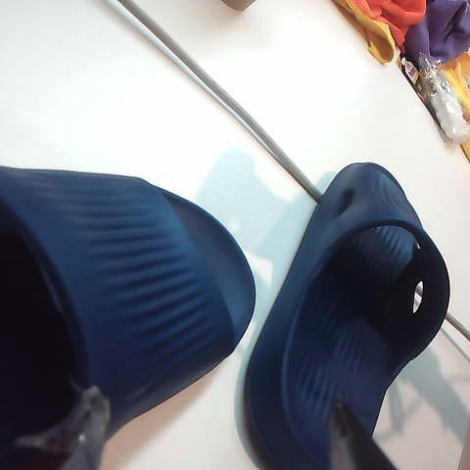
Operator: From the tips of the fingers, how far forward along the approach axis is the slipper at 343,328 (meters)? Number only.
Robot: 0.170
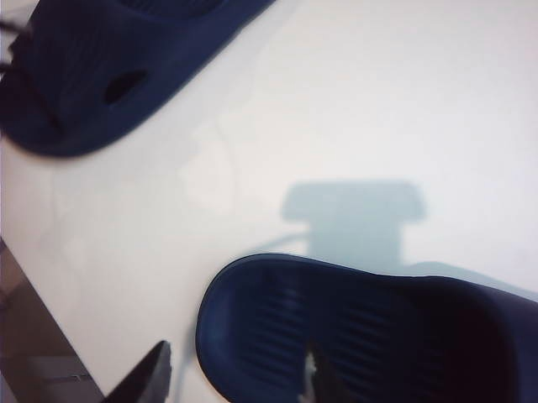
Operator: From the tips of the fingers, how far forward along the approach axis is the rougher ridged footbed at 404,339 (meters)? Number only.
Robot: 0.072
